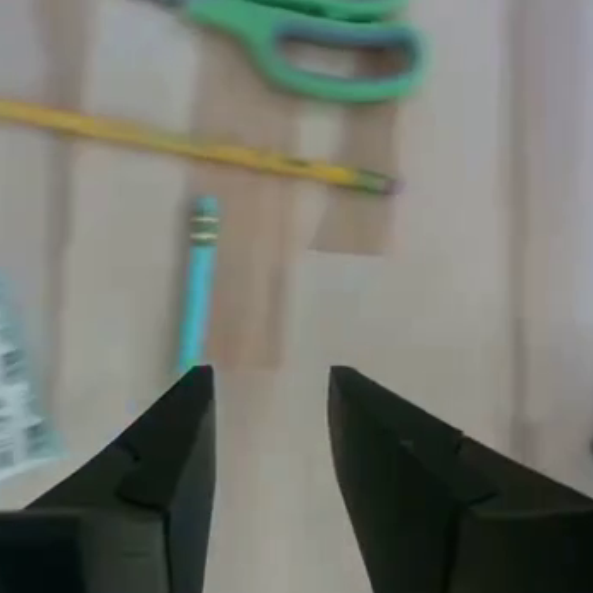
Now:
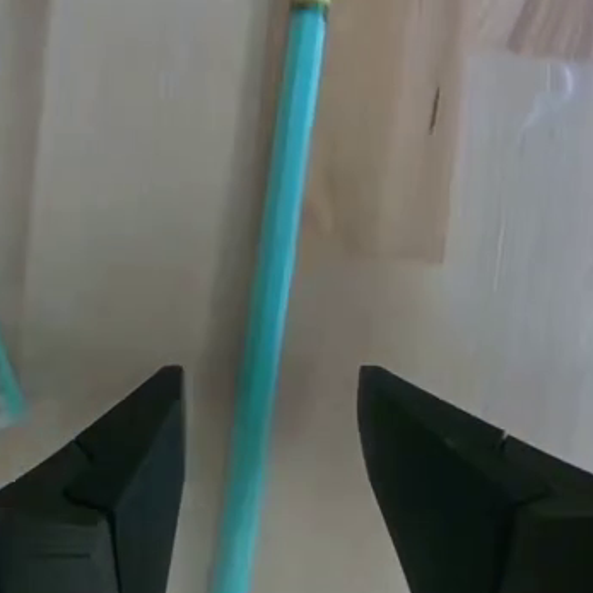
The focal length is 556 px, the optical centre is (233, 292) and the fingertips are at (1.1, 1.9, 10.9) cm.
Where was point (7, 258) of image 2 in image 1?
[51, 376]
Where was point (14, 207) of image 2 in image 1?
[53, 351]
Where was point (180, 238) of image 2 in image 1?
[135, 364]
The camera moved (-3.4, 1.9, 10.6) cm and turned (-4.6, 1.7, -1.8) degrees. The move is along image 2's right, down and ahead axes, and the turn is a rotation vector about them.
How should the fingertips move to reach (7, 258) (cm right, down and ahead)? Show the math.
In image 1: (51, 376)
Lens distortion: small
With the camera's turn undone = (51, 376) rotated by (4.6, -1.7, 1.8) degrees = (32, 325)
Parallax in y = 325 - 258 = 67 px
Pixels from centre = 325 - 292 = 33 px
Depth = (focal length * move down - pixels from centre * move ahead) / parallax = (556 * 1.9 - 33 * 10.6) / 67 = (1056.4 - 349.8) / 67 = 706.6 / 67 = 10.5 cm
Right of the camera = (x - centre x) * depth / focal length = (7 - 233) * 10.5 / 556 = -4.3 cm
Down from the camera = (y - centre y) * depth / focal length = (258 - 292) * 10.5 / 556 = -0.6 cm
Offset = (right, down, depth) - fingertips = (-4.3, -0.6, 10.5) - (1.1, 1.9, 10.9) = (-5.4, -2.5, -0.4) cm
Between the fingers? no
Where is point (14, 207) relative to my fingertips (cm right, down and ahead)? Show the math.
In image 1: (53, 351)
Lens distortion: small
With the camera's turn undone = (53, 351) rotated by (4.6, -1.7, 1.8) degrees = (34, 301)
Parallax in y = 301 - 207 = 94 px
Pixels from centre = 301 - 292 = 9 px
Depth = (focal length * move down - pixels from centre * move ahead) / parallax = (556 * 1.9 - 9 * 10.6) / 94 = (1056.4 - 95.4) / 94 = 961 / 94 = 10.2 cm
Right of the camera = (x - centre x) * depth / focal length = (14 - 233) * 10.2 / 556 = -4.0 cm
Down from the camera = (y - centre y) * depth / focal length = (207 - 292) * 10.2 / 556 = -1.6 cm
Offset = (right, down, depth) - fingertips = (-4.0, -1.6, 10.2) - (1.1, 1.9, 10.9) = (-5.1, -3.5, -0.7) cm
Between the fingers? no
